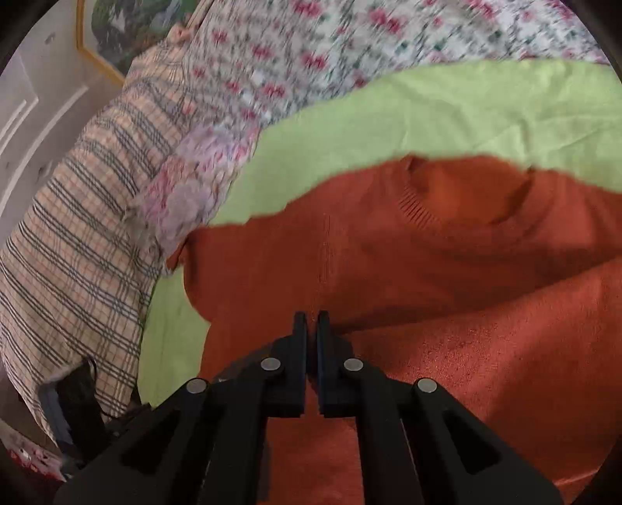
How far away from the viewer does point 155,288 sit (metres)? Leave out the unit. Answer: 0.536
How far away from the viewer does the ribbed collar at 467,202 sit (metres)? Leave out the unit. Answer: 0.144
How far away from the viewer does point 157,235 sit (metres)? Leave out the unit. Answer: 0.527
